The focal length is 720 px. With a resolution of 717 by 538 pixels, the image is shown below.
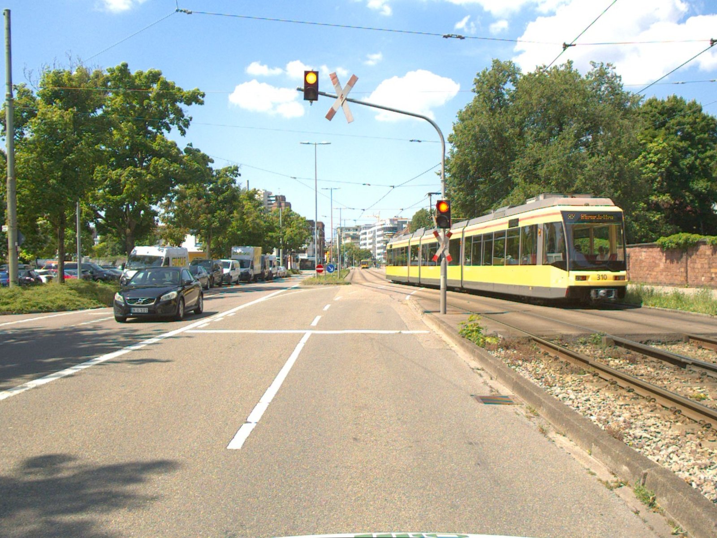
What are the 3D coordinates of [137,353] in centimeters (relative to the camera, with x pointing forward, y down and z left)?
(1235, 137, 374)

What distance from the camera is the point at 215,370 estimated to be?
34.5 ft

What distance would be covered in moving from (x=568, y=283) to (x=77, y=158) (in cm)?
2069

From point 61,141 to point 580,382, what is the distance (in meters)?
27.3

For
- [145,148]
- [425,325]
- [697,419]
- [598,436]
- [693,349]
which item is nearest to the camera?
[598,436]

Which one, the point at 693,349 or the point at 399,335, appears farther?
the point at 399,335

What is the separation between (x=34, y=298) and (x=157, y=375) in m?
19.0

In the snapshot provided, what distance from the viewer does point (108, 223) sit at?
1643 inches

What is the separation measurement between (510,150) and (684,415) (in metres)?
56.9

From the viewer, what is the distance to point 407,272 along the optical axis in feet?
156

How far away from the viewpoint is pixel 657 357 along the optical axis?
38.7 feet

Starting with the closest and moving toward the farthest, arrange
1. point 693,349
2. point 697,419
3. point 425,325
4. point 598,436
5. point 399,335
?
point 598,436 → point 697,419 → point 693,349 → point 399,335 → point 425,325

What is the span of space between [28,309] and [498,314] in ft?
55.8

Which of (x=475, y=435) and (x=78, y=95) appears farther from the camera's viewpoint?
(x=78, y=95)

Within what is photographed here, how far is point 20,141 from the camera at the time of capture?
29902 millimetres

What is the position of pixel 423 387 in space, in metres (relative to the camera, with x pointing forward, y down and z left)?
(9.26, 1.44, -0.83)

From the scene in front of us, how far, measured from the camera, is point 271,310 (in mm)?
23834

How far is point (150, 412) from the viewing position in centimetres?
751

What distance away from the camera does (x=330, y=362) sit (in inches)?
453

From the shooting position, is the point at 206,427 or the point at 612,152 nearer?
the point at 206,427

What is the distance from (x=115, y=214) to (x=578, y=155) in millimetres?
35167

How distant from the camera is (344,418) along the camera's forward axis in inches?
287

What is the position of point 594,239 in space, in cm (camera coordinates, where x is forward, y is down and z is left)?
(2475, -96, -813)
